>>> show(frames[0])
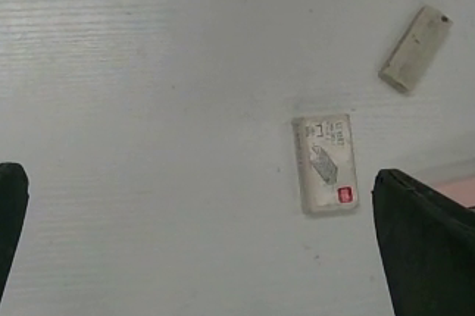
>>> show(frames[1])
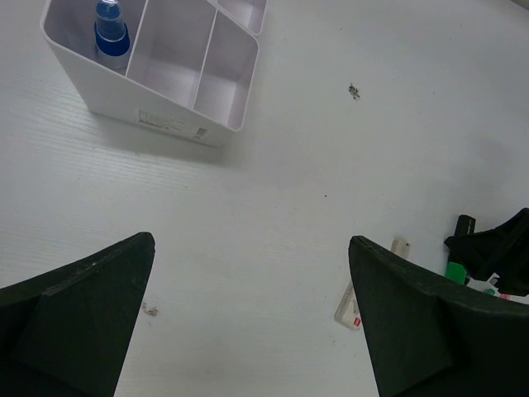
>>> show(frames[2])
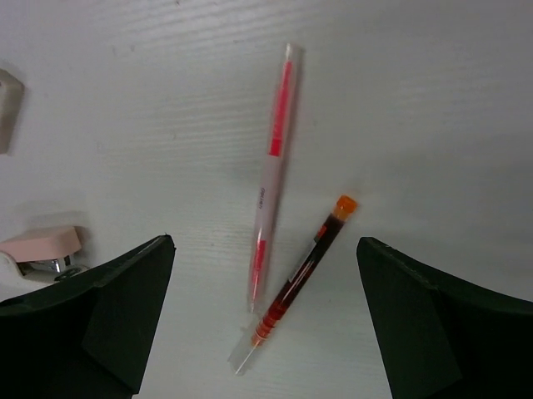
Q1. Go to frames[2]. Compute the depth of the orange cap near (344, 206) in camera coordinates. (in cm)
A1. 17.0

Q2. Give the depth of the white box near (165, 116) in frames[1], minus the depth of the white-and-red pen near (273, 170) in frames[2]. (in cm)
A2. 10.8

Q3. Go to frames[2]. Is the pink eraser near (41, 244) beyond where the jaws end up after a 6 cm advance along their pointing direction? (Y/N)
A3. N

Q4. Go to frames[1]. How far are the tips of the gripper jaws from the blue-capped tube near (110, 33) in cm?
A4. 17.9

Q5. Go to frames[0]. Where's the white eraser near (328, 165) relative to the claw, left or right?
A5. right

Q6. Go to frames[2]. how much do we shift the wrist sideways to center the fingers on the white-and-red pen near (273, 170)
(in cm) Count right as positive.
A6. 0.5

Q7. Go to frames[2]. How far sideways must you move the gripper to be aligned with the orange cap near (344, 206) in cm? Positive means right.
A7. 4.2

